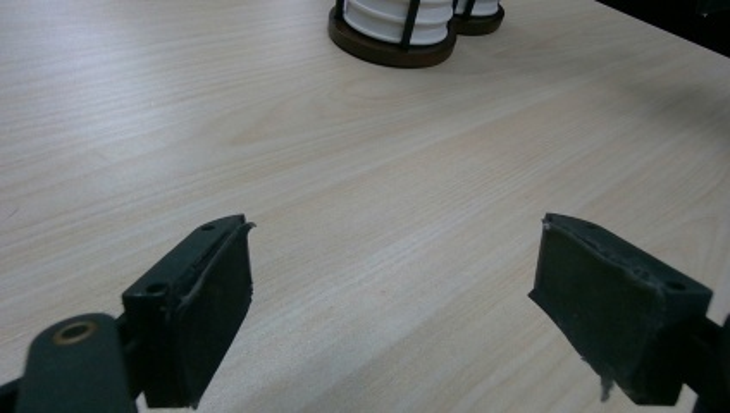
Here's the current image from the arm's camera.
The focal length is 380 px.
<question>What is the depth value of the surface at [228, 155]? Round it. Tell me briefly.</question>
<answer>Looks like 8 inches.</answer>
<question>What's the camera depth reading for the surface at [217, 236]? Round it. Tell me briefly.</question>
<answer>It's roughly 3 inches from the lens.</answer>
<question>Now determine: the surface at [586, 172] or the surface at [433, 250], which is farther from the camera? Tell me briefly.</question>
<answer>It would be the surface at [586, 172].</answer>
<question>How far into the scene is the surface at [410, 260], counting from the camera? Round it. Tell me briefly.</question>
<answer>7 inches or so.</answer>
